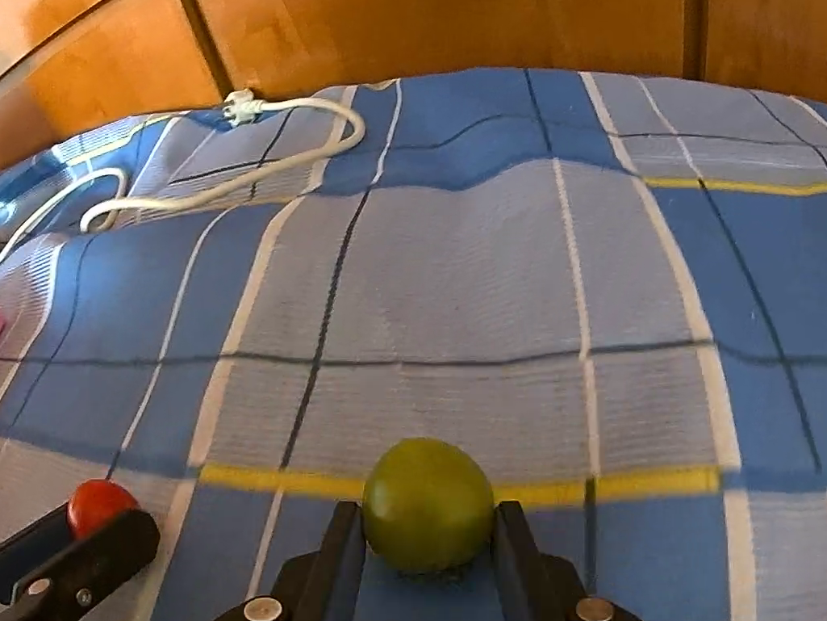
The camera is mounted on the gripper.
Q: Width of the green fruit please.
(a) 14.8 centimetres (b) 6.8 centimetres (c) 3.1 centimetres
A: (c) 3.1 centimetres
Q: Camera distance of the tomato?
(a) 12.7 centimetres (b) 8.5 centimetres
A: (a) 12.7 centimetres
